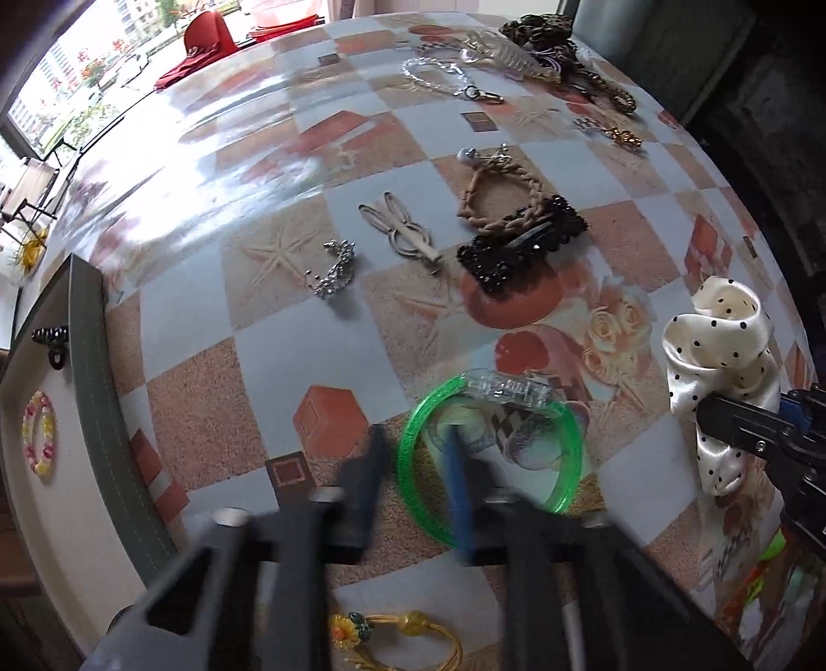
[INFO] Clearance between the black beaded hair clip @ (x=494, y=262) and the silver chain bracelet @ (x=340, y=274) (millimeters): 50
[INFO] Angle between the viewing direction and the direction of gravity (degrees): 17
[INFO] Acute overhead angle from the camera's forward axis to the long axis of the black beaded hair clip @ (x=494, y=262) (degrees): 50
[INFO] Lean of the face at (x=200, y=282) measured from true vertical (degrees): 90
